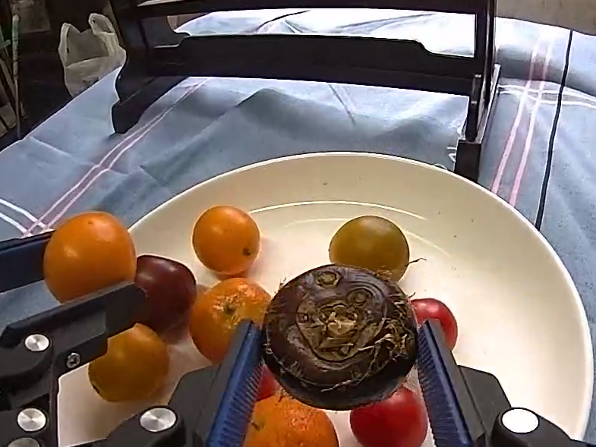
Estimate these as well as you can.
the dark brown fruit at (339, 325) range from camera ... 113 mm.
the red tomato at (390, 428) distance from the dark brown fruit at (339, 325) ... 75 mm.
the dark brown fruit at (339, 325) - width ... 39 mm.
